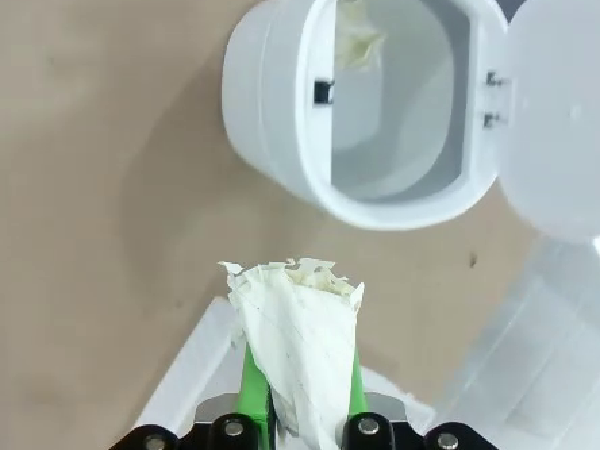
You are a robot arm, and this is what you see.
Find the distance between the surface at (520,234) and the open bin at (273,96). Report lengths in millimeters. Number only.
358
Can you tell me whether the surface at (73,284) or the open bin at (273,96) is closer to the camera?
open bin at (273,96)
What's the z-distance of the surface at (250,339) from the camera? Report lengths in millimeters. Number only.
120
